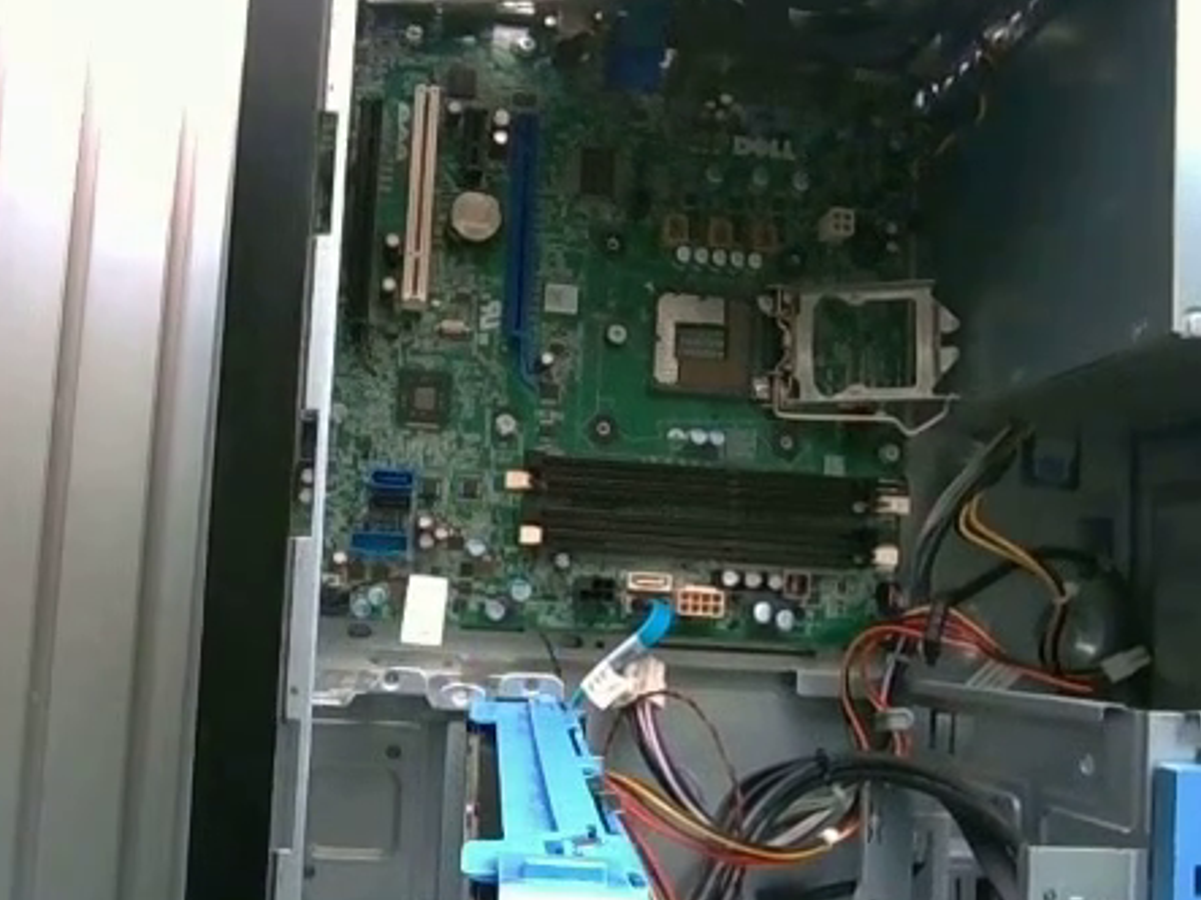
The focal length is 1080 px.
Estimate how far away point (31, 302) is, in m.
0.429
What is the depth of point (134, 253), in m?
0.434
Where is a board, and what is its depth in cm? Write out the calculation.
Location: (513, 445)
Endpoints: (607, 630), (646, 68)
Apparent size = √((646 - 607)² + (630 - 68)²) = 563 px
Physical size ≈ 22.6 cm
Depth = focal length · physical size / apparent size = 1080 · 22.6 / 563 = 43.4 cm
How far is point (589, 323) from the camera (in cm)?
42.7
